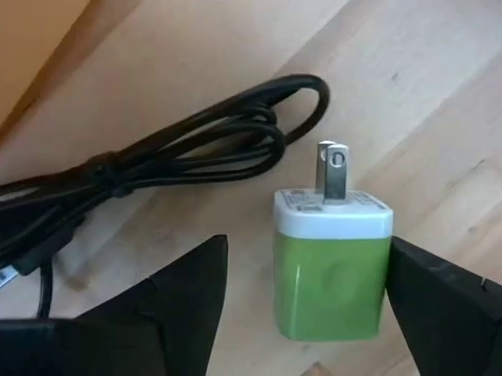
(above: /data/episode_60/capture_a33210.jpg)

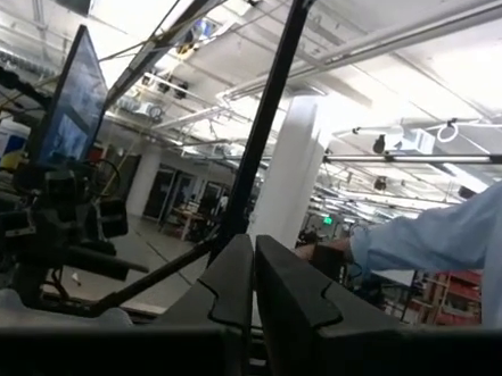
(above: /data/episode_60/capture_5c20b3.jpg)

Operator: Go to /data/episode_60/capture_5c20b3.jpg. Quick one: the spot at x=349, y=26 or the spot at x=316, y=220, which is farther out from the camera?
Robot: The spot at x=316, y=220.
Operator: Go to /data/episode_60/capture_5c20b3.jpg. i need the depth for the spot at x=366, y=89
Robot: 148.5 in.
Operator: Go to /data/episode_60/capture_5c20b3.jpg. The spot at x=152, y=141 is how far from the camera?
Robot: 181.2 in.
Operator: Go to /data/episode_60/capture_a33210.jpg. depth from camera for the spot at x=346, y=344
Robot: 5.3 in.
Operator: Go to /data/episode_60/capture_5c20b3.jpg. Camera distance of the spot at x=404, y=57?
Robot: 120.9 in.
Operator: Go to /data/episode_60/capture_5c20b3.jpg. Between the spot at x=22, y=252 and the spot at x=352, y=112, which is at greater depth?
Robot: The spot at x=352, y=112.
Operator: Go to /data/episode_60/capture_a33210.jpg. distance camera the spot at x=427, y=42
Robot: 4.3 in.
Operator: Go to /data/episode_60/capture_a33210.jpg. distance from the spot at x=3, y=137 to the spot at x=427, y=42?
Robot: 5.6 in.
